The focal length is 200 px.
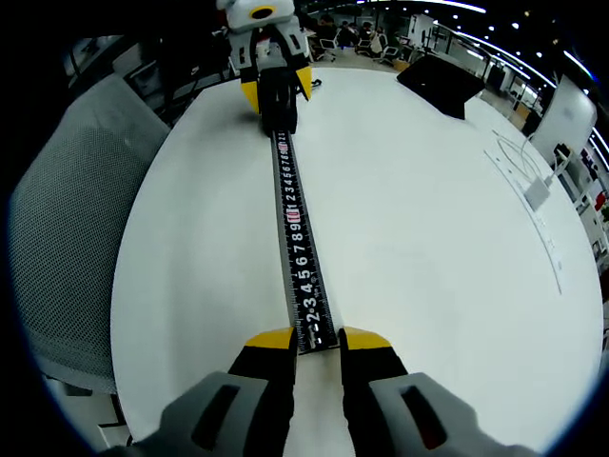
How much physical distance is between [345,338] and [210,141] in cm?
29.2

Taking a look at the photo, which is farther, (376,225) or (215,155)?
(215,155)

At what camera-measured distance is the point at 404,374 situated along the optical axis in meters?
0.057

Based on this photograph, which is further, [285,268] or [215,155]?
[215,155]

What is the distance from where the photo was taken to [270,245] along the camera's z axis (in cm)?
15.9

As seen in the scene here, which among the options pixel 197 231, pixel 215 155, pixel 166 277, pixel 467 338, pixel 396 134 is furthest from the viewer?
pixel 396 134

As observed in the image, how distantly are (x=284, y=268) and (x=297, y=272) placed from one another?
0.45 inches

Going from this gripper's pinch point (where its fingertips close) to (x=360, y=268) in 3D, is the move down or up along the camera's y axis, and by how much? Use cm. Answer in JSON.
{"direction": "up", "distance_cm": 3.6}

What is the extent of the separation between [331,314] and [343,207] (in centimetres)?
9.3

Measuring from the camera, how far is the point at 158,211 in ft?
0.591

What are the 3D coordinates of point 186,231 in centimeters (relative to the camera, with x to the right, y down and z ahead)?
(-12.0, -0.3, 16.6)

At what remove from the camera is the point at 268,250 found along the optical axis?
0.157 meters

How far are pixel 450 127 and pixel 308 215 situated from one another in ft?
1.154

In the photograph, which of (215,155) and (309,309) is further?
(215,155)

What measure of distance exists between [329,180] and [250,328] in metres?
0.151

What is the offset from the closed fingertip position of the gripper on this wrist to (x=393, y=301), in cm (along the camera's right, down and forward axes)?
(5.6, -1.2, 1.0)

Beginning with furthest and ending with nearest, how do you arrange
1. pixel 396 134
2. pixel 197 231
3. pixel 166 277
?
pixel 396 134, pixel 197 231, pixel 166 277

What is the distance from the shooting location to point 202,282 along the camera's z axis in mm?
142

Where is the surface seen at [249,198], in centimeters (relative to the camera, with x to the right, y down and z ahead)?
(-6.0, -3.4, 18.4)

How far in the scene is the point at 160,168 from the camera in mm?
221

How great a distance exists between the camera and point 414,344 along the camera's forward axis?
0.118m

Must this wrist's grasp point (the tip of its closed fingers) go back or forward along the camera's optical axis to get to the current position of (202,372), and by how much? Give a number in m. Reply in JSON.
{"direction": "back", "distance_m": 0.019}

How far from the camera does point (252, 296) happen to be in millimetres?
138

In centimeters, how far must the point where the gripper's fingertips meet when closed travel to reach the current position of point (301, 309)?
1.8

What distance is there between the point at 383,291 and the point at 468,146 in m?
0.324

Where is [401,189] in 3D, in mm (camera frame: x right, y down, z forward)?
(91, -46, 190)

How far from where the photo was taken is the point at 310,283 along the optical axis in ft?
0.446
